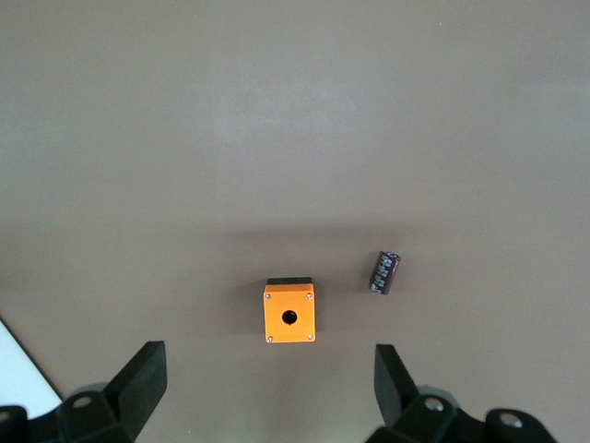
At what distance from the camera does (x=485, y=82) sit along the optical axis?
1.672ft

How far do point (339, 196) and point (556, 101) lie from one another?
1.123 ft

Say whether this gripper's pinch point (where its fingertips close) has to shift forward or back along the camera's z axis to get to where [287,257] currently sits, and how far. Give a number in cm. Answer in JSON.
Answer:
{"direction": "forward", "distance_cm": 39.5}

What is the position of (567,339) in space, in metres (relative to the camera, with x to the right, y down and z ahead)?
(0.443, 0.190, 0.579)

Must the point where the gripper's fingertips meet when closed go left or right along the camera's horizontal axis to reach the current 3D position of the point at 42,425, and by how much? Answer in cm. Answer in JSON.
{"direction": "left", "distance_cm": 6.4}

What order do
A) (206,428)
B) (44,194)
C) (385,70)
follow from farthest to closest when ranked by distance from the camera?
1. (206,428)
2. (44,194)
3. (385,70)

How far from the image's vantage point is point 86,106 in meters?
0.521

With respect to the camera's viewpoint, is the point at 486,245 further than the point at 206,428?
No

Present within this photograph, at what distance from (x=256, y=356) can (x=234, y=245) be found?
0.192 m

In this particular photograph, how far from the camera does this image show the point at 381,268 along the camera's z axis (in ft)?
1.766

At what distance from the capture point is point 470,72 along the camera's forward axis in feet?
1.665

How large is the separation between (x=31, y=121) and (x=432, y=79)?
1.943ft

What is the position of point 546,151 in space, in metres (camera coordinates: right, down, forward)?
(0.371, -0.106, 0.526)

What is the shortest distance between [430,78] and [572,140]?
9.16 inches

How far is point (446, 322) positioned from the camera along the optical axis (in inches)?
22.67

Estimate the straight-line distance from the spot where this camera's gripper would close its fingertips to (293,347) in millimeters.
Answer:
446

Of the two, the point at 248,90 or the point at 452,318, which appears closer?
the point at 248,90

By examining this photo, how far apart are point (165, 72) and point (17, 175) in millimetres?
280

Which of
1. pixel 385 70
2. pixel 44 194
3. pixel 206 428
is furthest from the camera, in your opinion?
pixel 206 428

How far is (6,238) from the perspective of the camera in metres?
0.557

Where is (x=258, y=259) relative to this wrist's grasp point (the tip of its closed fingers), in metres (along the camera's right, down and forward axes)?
(-0.050, -0.002, 0.396)

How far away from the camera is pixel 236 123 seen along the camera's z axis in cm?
52.3

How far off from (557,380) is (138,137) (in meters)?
0.780

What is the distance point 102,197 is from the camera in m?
0.544

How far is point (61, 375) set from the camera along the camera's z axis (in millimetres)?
599

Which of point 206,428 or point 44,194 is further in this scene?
point 206,428

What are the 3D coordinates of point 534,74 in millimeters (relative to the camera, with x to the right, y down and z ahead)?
(340, -213, 507)
